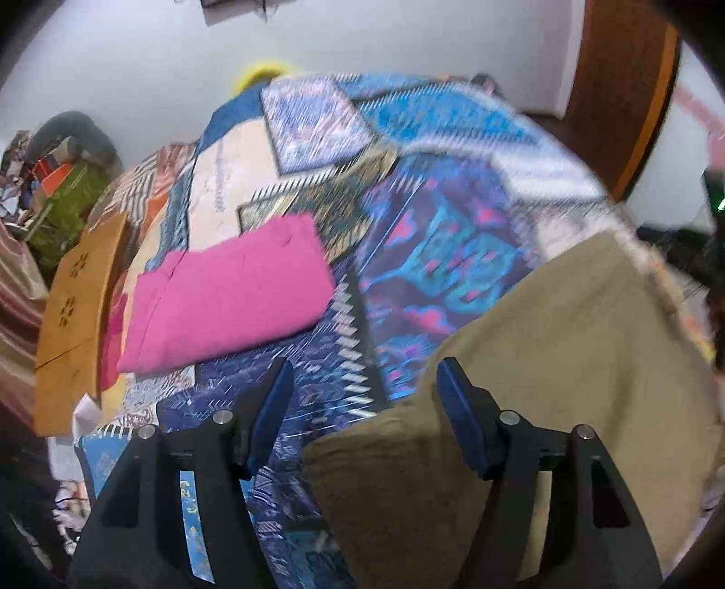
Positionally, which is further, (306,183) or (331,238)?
(306,183)

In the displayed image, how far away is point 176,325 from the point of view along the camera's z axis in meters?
0.23

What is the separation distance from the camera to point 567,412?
0.11 meters

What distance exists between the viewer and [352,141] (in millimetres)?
414

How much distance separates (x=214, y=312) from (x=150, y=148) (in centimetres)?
144.5

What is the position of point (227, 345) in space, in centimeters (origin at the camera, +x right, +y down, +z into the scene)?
(-12.0, 4.7, 22.2)

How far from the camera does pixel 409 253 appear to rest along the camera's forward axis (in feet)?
0.77

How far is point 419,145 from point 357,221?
0.383 ft

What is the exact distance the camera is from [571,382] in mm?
123

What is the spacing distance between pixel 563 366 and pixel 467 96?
1.695 ft

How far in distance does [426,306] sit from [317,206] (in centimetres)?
21.7

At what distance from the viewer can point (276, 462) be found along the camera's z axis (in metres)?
0.15

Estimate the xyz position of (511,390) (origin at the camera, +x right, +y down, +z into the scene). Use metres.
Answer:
(0.078, 0.052, 0.126)

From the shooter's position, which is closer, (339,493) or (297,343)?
(339,493)

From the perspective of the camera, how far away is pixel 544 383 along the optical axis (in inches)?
4.94

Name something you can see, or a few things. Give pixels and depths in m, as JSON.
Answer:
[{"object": "folded pink garment", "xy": [226, 290], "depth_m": 0.256}, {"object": "patchwork bedspread", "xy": [444, 236], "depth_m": 0.240}, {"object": "olive pants", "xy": [566, 362], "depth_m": 0.133}]

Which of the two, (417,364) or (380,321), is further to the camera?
(380,321)

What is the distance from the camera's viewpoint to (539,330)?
0.16 meters
